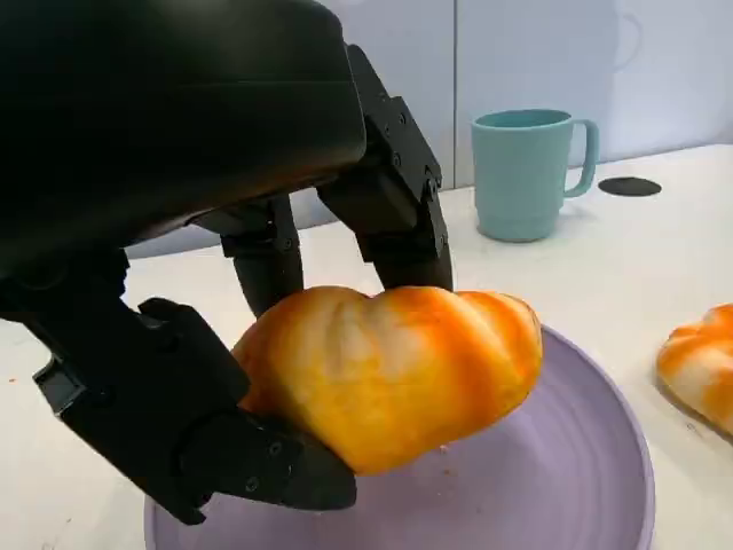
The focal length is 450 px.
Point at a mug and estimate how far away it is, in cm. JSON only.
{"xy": [520, 146], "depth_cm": 33.3}
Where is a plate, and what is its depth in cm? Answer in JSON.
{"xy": [558, 478], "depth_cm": 18.6}
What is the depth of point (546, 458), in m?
0.20
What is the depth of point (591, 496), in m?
0.17
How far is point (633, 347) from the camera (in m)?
0.25
